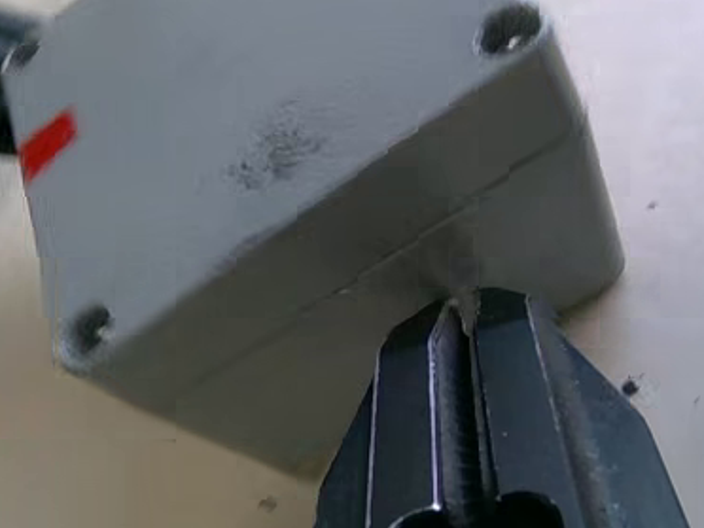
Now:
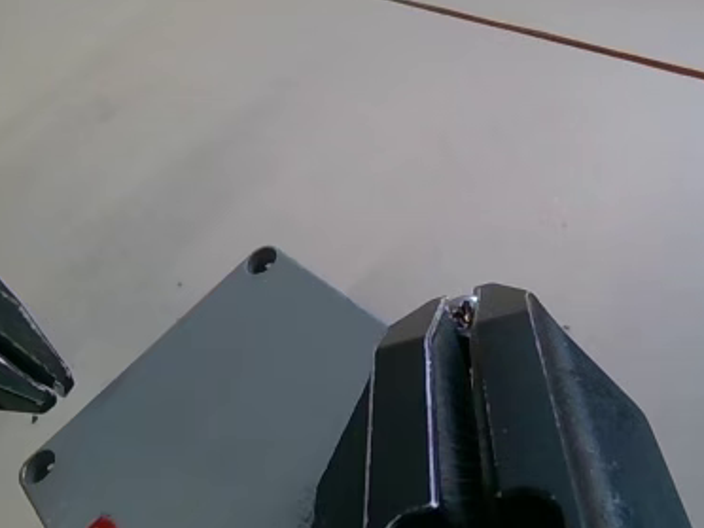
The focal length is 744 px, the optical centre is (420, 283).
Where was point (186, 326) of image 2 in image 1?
out of view
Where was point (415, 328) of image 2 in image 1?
on the gripper
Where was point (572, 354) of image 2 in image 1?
on the gripper
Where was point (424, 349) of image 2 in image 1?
on the gripper
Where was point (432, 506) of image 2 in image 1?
on the gripper
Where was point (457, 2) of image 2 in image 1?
out of view
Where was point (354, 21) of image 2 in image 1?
out of view
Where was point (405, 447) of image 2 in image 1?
on the gripper
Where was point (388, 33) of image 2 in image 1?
out of view
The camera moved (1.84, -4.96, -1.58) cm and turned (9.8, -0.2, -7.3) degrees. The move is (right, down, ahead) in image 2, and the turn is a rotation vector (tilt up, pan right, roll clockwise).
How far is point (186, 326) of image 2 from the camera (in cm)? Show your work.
In image 1: out of view, so can't triangulate
Depth by eye: about 14.1 cm
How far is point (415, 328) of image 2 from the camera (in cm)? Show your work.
In image 1: it moves with the camera, so can't triangulate
Depth by eye: about 8.7 cm
